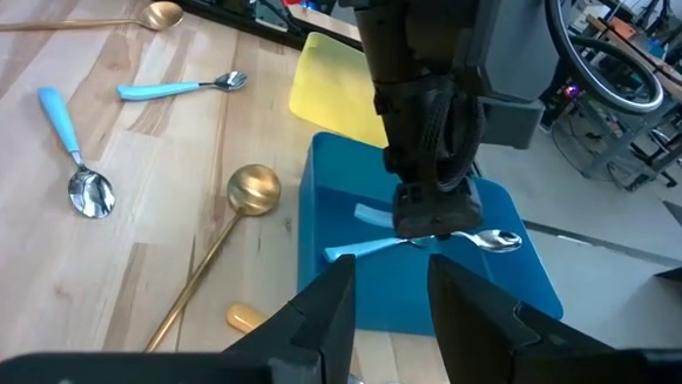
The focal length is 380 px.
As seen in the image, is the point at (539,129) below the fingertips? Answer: No.
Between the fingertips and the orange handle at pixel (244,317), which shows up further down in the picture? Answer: The orange handle at pixel (244,317) is further down in the picture.
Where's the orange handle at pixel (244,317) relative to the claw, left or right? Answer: I'm going with left.
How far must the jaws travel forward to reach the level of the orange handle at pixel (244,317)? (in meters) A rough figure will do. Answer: Around 0.15 m to go.
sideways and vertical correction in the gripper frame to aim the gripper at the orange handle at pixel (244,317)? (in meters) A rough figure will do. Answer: You'd move 0.10 m left and 0.13 m down.
